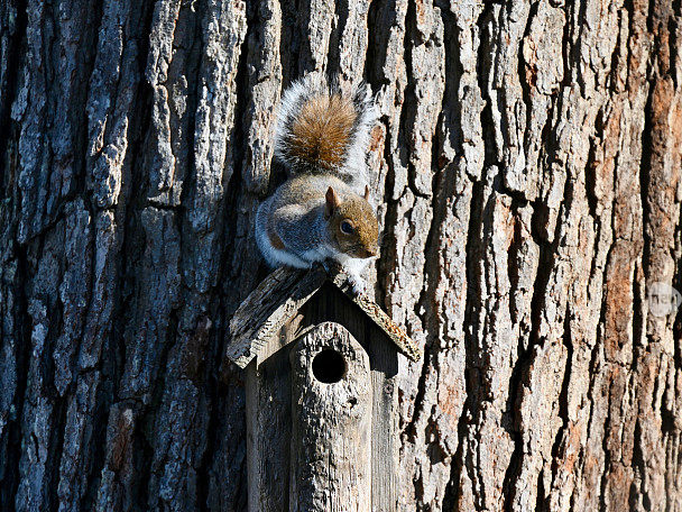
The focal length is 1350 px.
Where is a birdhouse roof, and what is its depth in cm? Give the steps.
Location: (288, 304)
Opposite edges: (232, 318), (383, 311)
Apparent size = √((383 - 232)² + (318 - 311)²) = 151 px
Physical size ≈ 12.9 cm
Depth = focal length × physical size / apparent size = 1350 × 12.9 / 151 = 115.3 cm
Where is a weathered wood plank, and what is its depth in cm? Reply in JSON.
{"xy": [332, 444], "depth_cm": 113.9}
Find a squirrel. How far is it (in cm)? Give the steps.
Location: (321, 181)
Opposite edges: (319, 262), (321, 78)
Apparent size = √((321 - 319)² + (262 - 78)²) = 184 px
Physical size ≈ 16.4 cm
Depth = focal length × physical size / apparent size = 1350 × 16.4 / 184 = 120.3 cm
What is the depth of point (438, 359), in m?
1.234
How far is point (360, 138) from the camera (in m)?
1.219
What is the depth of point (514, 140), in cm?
124.9
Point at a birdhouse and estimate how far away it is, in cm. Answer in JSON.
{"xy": [320, 416], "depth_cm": 113.8}
